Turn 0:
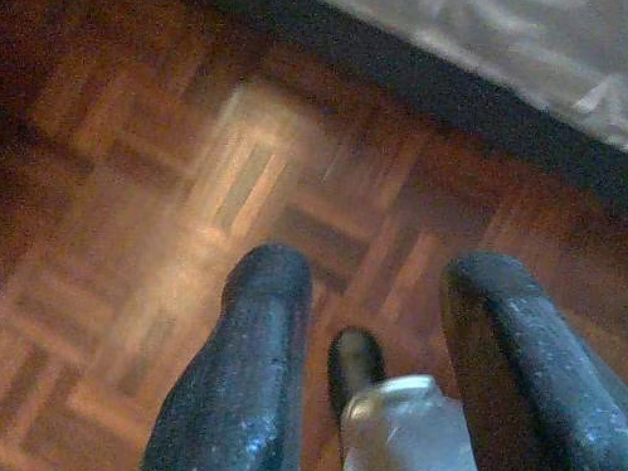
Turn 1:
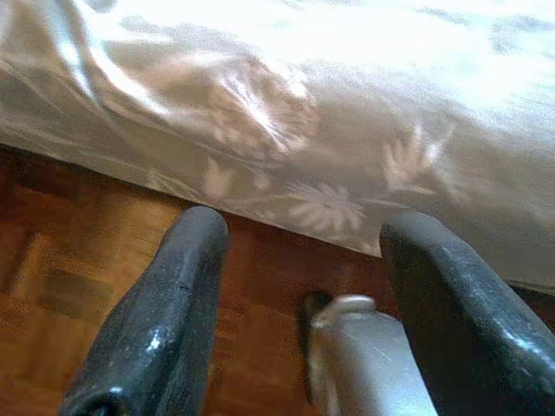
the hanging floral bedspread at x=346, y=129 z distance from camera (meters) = 0.265
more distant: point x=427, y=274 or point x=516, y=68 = point x=516, y=68
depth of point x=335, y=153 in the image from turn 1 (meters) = 0.275
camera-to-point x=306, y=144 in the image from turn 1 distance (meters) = 0.276
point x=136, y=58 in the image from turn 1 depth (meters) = 0.276
